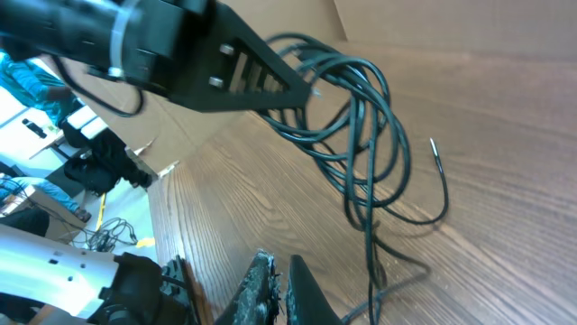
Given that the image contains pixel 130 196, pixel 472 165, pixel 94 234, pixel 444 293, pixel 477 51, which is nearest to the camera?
pixel 444 293

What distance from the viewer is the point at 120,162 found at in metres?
3.229

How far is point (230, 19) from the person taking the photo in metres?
0.174

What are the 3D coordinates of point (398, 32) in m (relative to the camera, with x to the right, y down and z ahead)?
(0.300, -0.342, 0.777)

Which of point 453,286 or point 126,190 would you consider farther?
point 126,190

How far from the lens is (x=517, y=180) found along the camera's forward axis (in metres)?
0.386

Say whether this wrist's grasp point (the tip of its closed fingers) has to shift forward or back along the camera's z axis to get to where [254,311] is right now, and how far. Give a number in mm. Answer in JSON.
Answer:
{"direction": "back", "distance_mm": 35}

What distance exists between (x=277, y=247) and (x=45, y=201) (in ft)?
11.038

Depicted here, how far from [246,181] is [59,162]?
3.763m

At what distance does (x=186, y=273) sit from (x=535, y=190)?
56.5cm

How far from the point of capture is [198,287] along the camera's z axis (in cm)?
51.9

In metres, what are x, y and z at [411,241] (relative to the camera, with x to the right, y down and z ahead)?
(0.171, 0.109, 0.396)

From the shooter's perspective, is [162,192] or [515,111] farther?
[162,192]

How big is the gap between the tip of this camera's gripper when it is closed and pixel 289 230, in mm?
428

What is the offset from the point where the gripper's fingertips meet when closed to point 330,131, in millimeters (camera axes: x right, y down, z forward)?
(30, -55, 104)

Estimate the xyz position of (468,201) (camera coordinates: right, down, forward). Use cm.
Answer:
(25.0, 5.6, 39.7)

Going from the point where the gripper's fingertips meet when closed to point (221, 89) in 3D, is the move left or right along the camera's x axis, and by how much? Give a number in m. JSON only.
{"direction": "left", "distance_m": 0.040}

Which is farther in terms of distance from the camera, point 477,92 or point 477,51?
point 477,51

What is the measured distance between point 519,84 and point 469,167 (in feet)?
0.668

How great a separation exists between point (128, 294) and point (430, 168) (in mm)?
463

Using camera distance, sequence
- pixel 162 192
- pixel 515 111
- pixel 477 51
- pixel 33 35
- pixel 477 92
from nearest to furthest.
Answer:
pixel 33 35 → pixel 515 111 → pixel 477 92 → pixel 477 51 → pixel 162 192

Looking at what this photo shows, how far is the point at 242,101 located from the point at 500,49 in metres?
0.625

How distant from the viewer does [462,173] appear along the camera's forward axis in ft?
1.413

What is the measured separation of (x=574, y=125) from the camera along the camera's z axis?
0.403 metres

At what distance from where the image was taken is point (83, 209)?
10.632ft

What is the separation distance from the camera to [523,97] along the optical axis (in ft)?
1.564

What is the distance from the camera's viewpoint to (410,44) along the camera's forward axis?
766 millimetres
